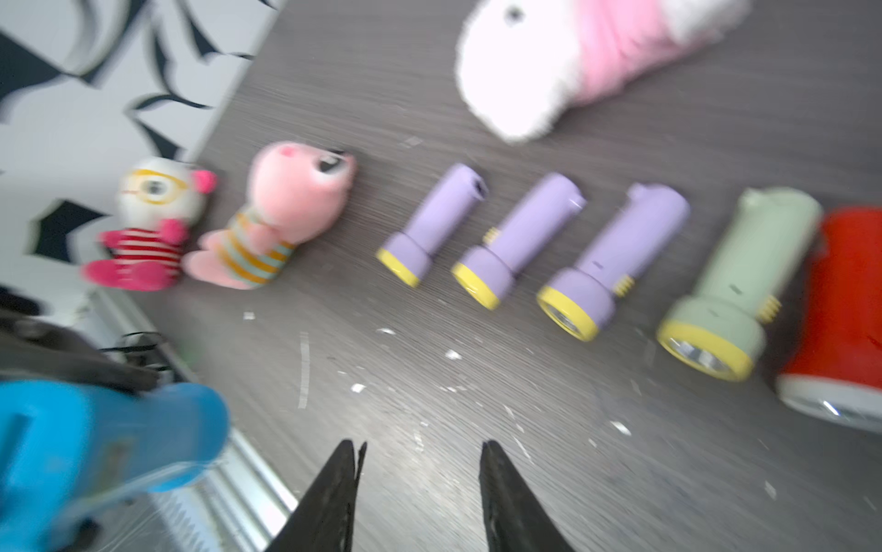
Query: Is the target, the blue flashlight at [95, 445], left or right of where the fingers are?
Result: The answer is left.
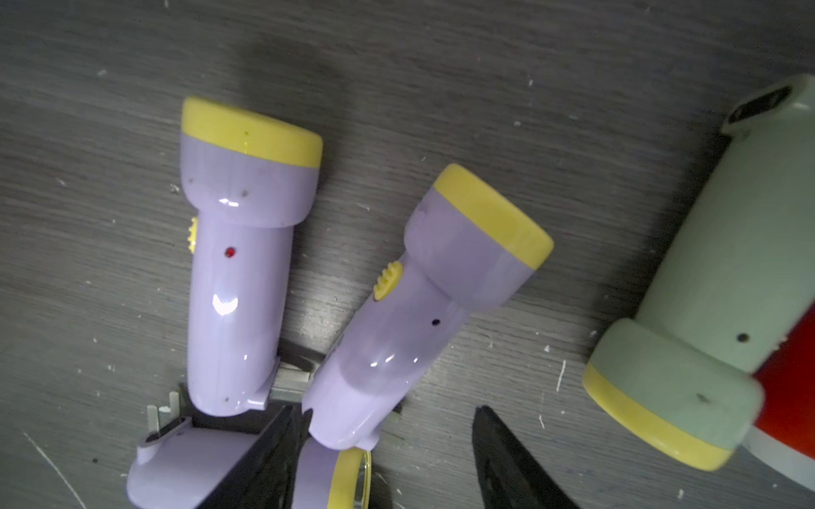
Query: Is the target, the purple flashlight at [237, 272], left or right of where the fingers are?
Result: The answer is left.
